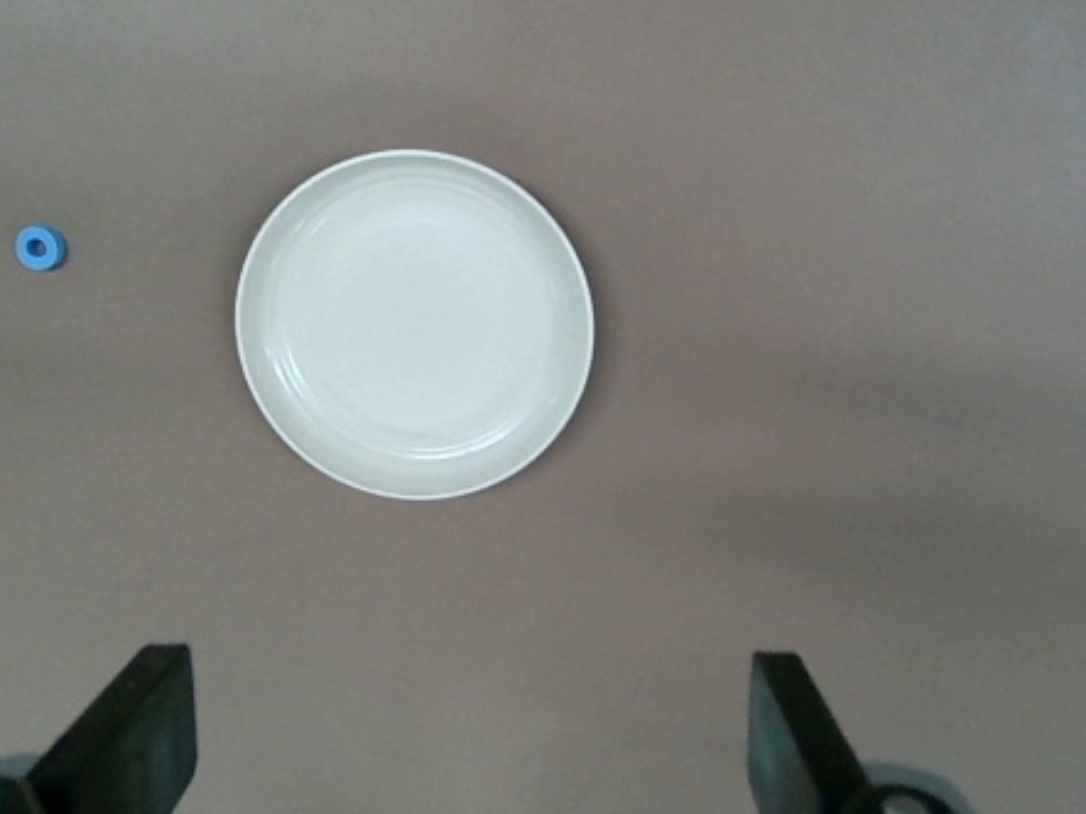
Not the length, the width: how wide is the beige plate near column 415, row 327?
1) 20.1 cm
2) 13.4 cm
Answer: 1) 20.1 cm
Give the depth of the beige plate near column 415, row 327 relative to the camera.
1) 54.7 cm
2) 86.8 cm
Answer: 1) 54.7 cm
